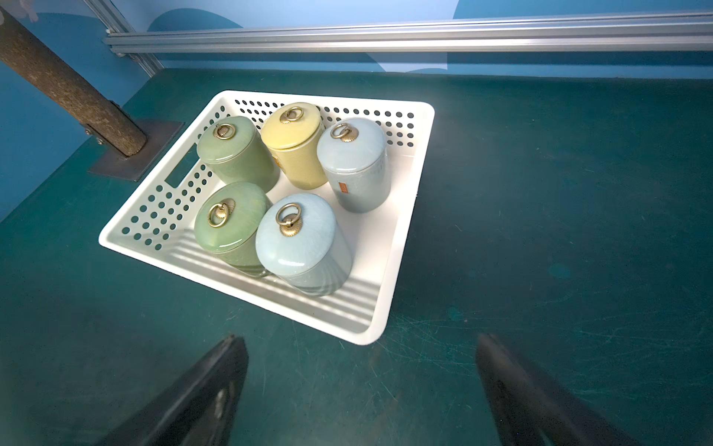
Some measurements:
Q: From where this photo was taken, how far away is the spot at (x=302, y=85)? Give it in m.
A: 0.528 meters
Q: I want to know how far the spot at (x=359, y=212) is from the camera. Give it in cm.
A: 33.6 centimeters
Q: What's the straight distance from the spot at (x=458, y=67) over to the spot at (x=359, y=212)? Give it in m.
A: 0.321 meters
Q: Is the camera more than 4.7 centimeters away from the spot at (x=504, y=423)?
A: yes
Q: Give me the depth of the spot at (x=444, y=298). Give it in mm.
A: 272 millimeters
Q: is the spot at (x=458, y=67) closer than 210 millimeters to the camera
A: no
